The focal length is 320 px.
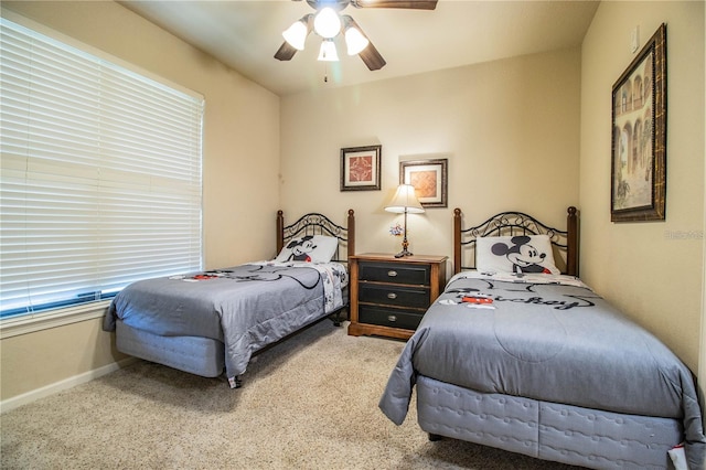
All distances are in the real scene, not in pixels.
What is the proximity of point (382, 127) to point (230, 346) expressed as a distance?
2713 mm

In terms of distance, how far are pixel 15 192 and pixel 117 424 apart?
1450 millimetres

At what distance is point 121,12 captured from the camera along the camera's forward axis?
2320mm

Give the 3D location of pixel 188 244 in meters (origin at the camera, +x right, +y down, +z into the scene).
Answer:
(-1.51, 0.09, 2.89)

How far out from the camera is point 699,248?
1135mm

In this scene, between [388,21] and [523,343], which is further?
[388,21]

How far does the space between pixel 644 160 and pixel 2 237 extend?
346 centimetres

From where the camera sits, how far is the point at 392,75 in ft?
11.1

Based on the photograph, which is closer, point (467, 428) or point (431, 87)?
point (467, 428)

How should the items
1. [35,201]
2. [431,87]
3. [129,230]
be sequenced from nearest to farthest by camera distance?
[35,201], [129,230], [431,87]

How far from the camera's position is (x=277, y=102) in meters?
4.00

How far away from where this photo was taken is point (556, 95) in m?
2.86

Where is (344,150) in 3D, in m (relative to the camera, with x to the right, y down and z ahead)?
(-0.10, -0.98, 3.67)

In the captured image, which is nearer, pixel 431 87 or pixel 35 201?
pixel 35 201

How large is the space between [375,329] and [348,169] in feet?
5.96

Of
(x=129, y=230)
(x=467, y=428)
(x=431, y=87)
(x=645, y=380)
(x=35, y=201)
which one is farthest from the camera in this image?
(x=431, y=87)

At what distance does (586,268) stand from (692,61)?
5.68 feet

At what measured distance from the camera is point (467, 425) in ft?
4.18

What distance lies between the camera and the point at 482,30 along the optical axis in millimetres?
2574

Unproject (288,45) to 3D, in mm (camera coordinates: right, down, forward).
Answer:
(-455, -1334, 2223)

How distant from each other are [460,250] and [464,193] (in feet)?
1.90

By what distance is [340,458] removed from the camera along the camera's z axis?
55.0 inches

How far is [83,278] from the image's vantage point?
2148mm
